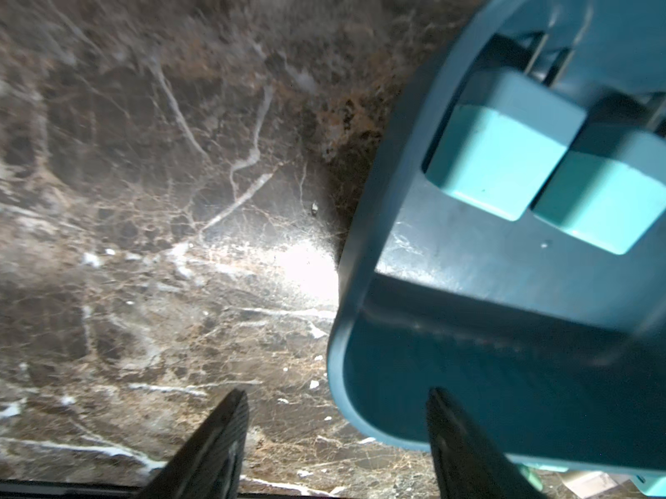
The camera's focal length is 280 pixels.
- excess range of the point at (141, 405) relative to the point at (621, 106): 64 mm
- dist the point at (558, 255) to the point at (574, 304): 40 mm
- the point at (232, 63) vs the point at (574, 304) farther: the point at (574, 304)
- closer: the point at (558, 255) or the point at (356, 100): the point at (356, 100)
